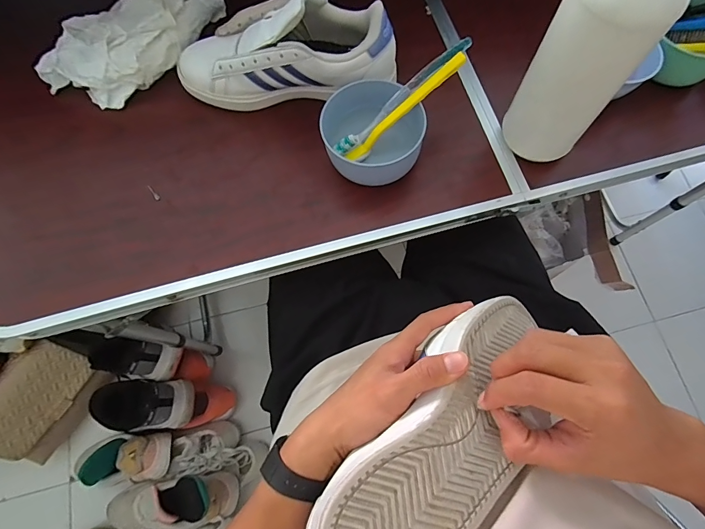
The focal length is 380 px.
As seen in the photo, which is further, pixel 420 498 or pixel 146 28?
pixel 146 28

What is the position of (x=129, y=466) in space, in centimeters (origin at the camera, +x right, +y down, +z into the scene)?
(-42.3, 38.5, 75.9)

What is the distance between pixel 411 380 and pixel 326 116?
12.32 inches

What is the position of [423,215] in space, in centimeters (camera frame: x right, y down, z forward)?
(8.3, -5.7, 43.7)

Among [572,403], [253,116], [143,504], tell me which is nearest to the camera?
[572,403]

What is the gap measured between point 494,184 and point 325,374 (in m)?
0.285

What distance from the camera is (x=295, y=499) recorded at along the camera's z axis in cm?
27.9

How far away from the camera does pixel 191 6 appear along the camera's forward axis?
1.547ft

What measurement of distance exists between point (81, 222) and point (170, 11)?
268 millimetres

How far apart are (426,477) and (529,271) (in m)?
0.280

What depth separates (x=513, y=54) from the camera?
0.483 metres

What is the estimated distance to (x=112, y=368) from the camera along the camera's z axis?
2.496ft

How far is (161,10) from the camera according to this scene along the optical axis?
462 millimetres

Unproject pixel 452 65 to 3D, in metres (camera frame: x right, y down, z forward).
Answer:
(0.103, -0.204, 0.382)

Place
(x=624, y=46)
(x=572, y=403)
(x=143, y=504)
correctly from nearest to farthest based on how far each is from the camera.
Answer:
(x=572, y=403)
(x=624, y=46)
(x=143, y=504)

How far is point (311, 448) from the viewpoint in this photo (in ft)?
0.929

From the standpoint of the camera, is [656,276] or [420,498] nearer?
[420,498]

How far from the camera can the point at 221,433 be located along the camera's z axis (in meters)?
0.860

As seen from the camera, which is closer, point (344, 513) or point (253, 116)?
point (344, 513)

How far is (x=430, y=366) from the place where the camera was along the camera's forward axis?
0.269m

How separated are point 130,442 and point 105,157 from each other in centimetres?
59.2

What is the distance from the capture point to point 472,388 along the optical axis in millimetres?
276

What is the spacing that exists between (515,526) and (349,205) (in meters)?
0.322
